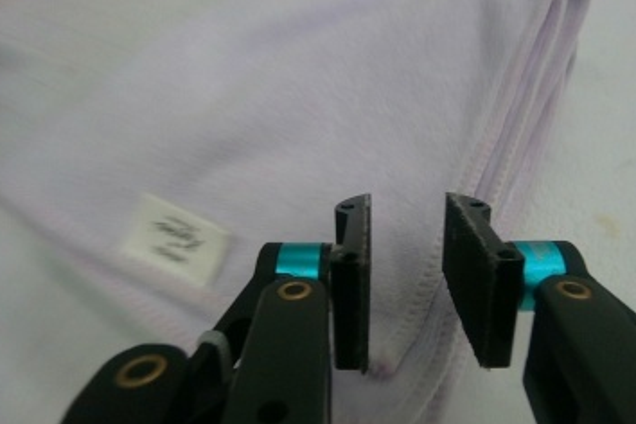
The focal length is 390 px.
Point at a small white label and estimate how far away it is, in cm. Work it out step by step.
Location: (175, 239)
Endpoints: (164, 270), (189, 212)
Size in the image = sqrt((189 - 164)^2 + (270 - 212)^2) = 63 px
Physical size: about 2.7 cm
Distance = focal length * physical size / size in the image = 390 * 2.7 / 63 = 16.7 cm
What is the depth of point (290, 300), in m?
0.065
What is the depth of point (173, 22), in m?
0.261
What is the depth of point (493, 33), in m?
0.198
